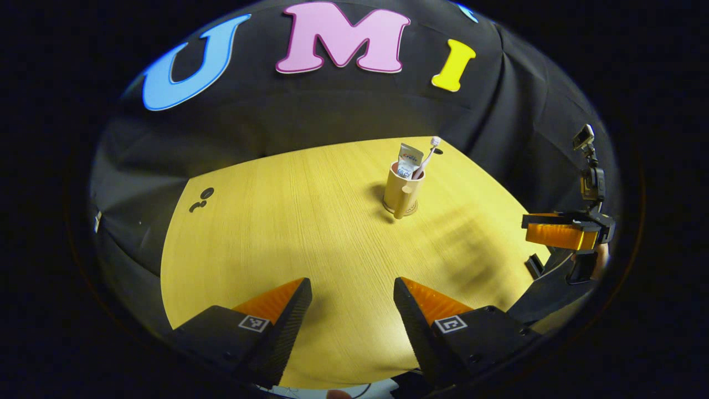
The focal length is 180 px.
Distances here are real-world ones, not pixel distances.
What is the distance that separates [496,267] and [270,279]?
0.492 meters

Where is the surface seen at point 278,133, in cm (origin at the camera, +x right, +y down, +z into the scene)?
(-23.5, -24.9, 48.5)

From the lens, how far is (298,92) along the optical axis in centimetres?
37.8

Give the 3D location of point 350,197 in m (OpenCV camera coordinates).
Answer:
(-0.008, -0.019, 0.441)

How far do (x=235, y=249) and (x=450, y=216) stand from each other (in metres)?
0.515

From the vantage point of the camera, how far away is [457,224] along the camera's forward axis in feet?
1.268

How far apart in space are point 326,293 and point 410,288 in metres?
0.205

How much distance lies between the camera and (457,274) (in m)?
0.293

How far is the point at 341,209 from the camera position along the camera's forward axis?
411mm

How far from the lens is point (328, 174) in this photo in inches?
19.86

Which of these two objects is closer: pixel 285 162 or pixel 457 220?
pixel 457 220

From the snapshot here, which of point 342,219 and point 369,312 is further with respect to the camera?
point 342,219

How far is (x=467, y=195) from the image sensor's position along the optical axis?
1.535 ft

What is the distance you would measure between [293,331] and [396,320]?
234 millimetres

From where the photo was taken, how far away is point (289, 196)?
0.434 metres

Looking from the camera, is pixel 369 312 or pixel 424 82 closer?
pixel 369 312

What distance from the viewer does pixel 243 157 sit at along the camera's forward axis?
1.649ft
